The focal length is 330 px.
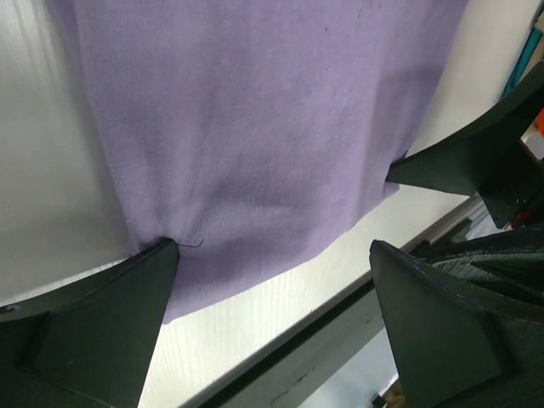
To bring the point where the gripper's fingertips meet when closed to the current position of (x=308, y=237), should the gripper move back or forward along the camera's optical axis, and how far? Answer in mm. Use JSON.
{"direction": "forward", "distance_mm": 59}

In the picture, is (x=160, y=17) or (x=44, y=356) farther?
(x=160, y=17)

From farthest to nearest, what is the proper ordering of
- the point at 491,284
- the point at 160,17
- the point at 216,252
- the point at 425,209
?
the point at 425,209, the point at 491,284, the point at 216,252, the point at 160,17

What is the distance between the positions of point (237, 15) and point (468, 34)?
7.38 inches

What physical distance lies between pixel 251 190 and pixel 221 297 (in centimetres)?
6.1

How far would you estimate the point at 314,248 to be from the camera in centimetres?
21.9

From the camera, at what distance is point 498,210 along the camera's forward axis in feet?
0.814

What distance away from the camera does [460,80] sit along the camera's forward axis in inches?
9.81

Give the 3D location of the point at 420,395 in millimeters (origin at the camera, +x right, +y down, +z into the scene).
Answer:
(44, 56, 99)

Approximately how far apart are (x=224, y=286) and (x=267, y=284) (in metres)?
0.046

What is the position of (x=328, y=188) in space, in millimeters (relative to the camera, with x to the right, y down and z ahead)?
(32, -12, 196)

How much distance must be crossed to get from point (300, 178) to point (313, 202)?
0.076ft

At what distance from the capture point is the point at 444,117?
0.266 m

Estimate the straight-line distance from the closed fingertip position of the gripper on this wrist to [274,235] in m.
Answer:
0.035

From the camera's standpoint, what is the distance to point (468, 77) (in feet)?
0.838

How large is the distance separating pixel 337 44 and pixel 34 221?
135mm

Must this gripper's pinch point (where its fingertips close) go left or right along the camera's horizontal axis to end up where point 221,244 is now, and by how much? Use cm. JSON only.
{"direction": "left", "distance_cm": 2.3}

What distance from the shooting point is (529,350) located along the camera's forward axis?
0.057 metres

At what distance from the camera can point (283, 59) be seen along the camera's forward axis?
0.433 ft

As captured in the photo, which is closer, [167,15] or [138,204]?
[167,15]

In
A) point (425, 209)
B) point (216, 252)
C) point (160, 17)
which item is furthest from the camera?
point (425, 209)

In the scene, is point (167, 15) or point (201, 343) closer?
point (167, 15)

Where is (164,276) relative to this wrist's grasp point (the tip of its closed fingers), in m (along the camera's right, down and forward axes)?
(-0.043, 0.010, -0.013)

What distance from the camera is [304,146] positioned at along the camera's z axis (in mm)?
166

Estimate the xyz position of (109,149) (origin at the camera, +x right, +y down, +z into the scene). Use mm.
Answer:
(-52, -19, 105)

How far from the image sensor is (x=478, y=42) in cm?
23.3

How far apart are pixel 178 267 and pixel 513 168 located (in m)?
0.239
